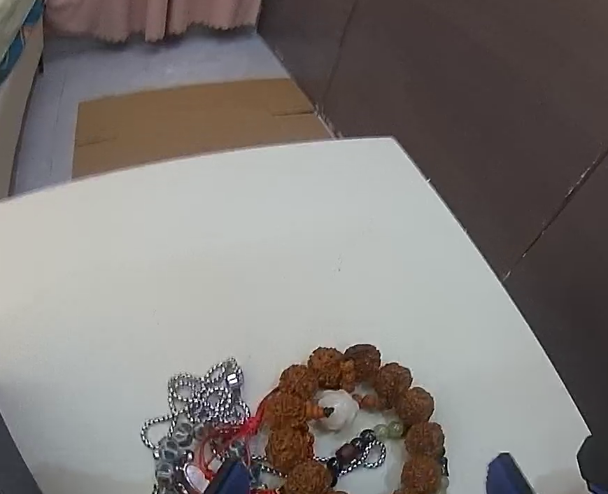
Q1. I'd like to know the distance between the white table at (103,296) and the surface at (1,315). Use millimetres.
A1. Close to 65 mm.

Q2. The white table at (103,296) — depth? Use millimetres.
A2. The depth is 217 mm.

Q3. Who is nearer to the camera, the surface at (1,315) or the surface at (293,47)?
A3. The surface at (1,315), it seems.

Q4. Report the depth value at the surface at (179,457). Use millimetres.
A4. Close to 159 mm.

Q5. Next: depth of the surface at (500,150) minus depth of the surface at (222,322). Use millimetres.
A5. Around 441 mm deeper.

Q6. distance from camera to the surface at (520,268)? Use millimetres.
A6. It's about 650 mm away.

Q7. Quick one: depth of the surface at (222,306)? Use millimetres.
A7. Maybe 224 mm.

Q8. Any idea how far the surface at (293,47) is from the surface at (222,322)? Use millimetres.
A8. About 1323 mm, straight-line.

